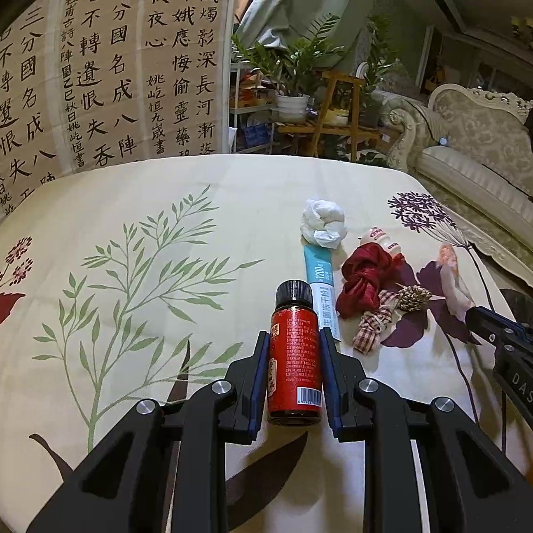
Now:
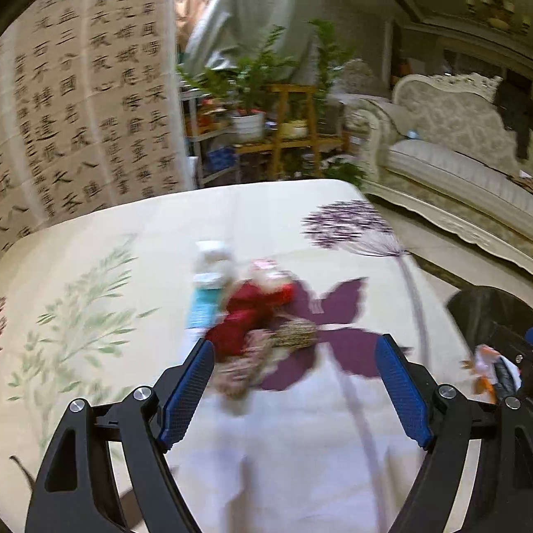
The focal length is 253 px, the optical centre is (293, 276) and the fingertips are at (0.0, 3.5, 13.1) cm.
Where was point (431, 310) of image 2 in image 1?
[496, 297]
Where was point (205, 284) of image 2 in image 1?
[325, 241]
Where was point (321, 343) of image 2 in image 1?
[428, 310]
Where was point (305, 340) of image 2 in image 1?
[423, 304]
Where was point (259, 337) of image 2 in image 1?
[384, 297]
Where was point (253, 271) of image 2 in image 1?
[370, 237]
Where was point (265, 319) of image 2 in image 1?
[384, 282]
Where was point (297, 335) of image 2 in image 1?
[417, 298]
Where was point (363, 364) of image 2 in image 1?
[459, 331]
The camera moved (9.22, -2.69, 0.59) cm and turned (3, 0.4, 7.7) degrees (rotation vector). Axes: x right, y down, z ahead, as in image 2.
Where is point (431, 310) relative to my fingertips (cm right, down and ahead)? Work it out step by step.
In image 1: (496, 297)
Lens distortion: too large to triangulate
Depth ≈ 19.9 cm
Right of the camera ≈ 12.2 cm
Down from the camera ≈ 3.0 cm
Offset = (right, down, depth) − fingertips = (12.2, 3.0, 19.9) − (0.0, 3.5, 13.1) = (12.2, -0.5, 6.8) cm
Is that point where the fingertips would close? no
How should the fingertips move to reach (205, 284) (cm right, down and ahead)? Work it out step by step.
In image 1: (325, 241)
Lens distortion: small
Without the rotation = (325, 241) rotated by (-3, -0.4, -7.7) degrees = (319, 251)
Shift in x = 319 − 205 = 114 px
Pixels from centre = 319 − 293 = 26 px
Depth = (focal length × move right − pixels from centre × move ahead) ÷ shift = (253 × 9.22 − 26 × 0.59) ÷ 114 = (2332.66 − 15.34) ÷ 114 = 2317.32 ÷ 114 = 20.3 cm
Right of the camera ≈ -7.4 cm
Down from the camera ≈ 0.7 cm
Offset = (right, down, depth) − fingertips = (-7.4, 0.7, 20.3) − (0.0, 3.5, 13.1) = (-7.4, -2.8, 7.2) cm
Is that point where the fingertips would close? no
